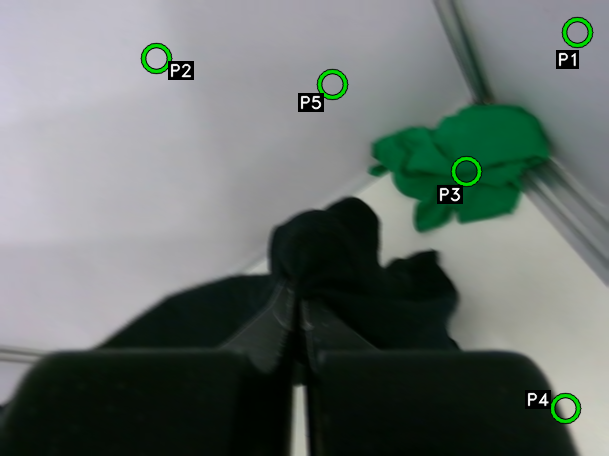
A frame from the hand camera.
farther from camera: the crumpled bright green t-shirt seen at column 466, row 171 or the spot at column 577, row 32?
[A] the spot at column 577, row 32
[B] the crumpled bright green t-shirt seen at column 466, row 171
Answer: [B]
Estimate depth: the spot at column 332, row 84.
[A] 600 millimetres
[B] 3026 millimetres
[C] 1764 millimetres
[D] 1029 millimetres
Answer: [A]
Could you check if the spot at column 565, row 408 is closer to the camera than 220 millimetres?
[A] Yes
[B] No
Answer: [B]
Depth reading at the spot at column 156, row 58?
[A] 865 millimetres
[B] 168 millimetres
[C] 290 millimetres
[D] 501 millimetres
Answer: [D]
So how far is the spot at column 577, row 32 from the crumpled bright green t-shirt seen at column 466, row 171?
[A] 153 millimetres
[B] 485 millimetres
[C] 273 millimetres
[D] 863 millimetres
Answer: [C]
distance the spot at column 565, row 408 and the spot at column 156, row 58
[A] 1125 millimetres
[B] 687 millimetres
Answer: [B]
